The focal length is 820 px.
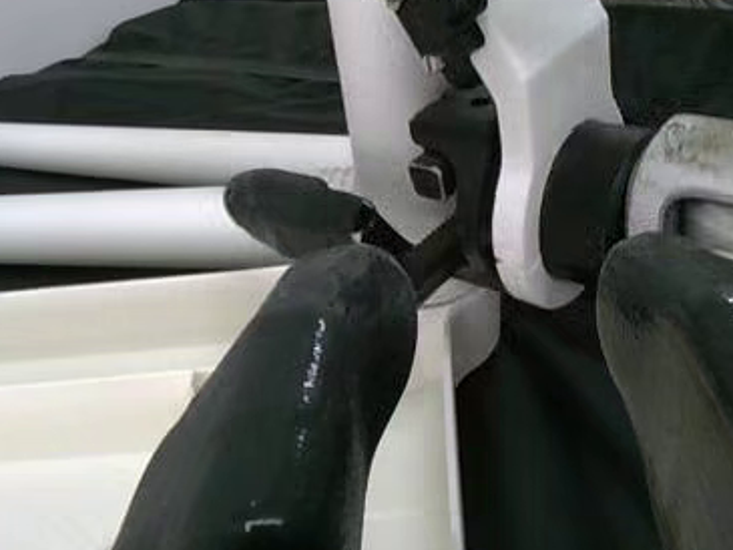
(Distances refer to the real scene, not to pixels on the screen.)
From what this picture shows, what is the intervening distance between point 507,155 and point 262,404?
6.61 inches

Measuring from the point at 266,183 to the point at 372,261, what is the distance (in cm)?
19.5

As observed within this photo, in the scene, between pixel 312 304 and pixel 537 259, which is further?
pixel 537 259

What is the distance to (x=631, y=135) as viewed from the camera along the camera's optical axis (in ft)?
0.70

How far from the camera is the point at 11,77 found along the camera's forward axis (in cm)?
55.7

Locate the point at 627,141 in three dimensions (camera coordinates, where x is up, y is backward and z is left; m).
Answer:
(0.036, -0.212, -0.070)

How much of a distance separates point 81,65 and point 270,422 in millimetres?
597

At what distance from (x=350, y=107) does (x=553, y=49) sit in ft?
0.25

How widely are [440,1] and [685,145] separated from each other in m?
0.07

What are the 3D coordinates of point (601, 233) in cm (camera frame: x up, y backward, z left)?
(1.1, -21.3, -6.3)

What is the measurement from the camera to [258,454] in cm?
6.3

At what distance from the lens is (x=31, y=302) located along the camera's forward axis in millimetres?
271

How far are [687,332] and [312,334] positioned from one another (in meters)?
0.03

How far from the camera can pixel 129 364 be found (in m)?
0.28

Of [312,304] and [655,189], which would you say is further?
[655,189]

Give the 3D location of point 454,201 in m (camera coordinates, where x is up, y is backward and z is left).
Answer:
(0.024, -0.261, -0.029)

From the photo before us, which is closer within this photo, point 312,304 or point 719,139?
point 312,304

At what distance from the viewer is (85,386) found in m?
0.27

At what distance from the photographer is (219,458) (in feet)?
0.21

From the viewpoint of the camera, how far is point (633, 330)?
0.09 metres

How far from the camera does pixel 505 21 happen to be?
0.20 meters
